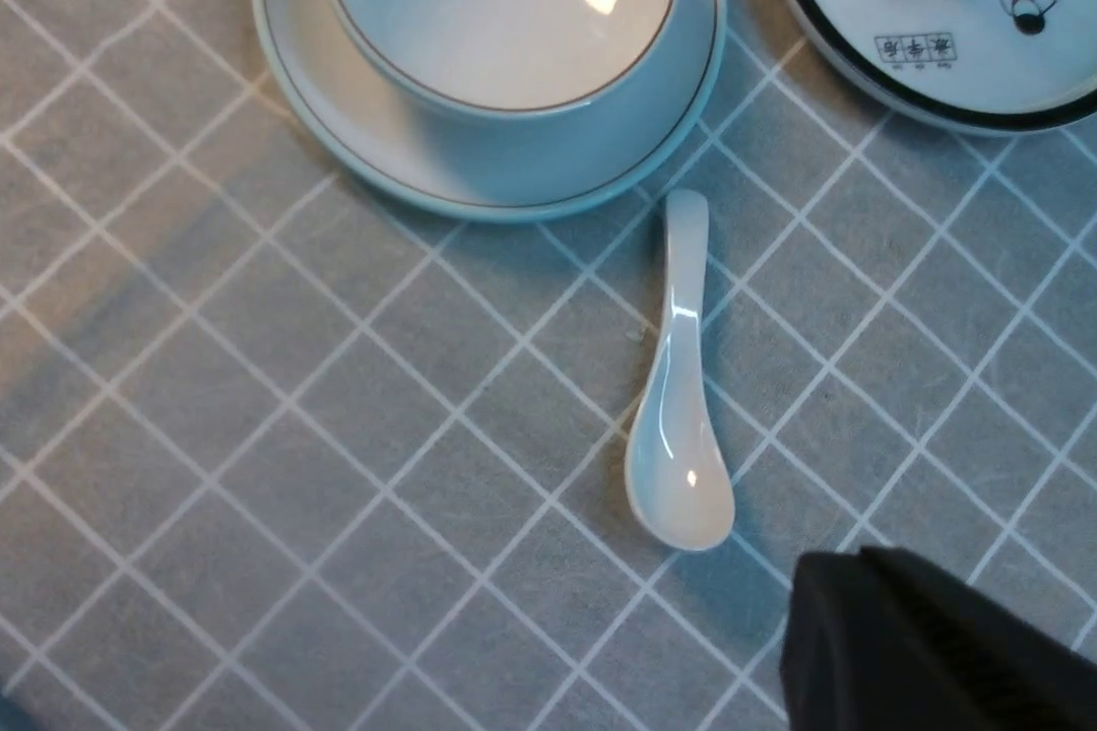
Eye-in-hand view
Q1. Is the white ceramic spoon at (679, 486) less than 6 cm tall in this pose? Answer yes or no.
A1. yes

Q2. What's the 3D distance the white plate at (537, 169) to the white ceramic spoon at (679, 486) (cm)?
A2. 13.1 cm

